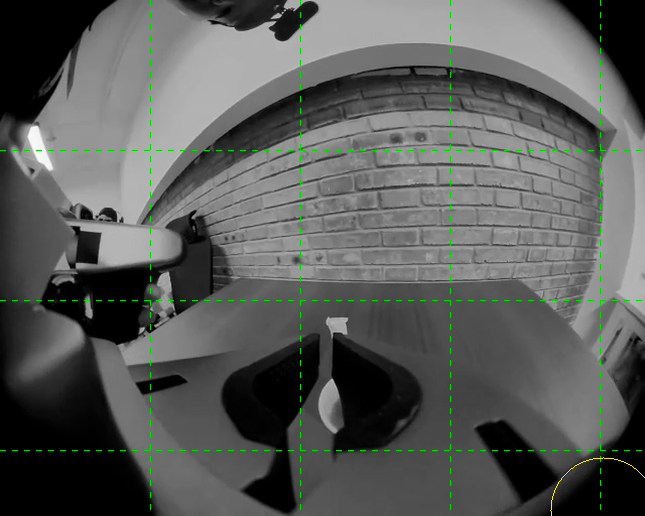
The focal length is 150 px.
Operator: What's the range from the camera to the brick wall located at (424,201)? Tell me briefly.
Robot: Close to 34.8 cm.
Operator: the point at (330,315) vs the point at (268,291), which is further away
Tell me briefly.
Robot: The point at (268,291), by depth.
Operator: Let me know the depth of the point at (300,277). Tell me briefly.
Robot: About 56.6 cm.
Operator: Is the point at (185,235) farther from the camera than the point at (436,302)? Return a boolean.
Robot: true
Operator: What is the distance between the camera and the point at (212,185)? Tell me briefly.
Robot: Close to 58.7 cm.
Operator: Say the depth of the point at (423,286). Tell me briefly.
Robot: Maybe 39.5 cm.
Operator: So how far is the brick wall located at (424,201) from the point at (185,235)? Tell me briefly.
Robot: That's roughly 98.9 cm.
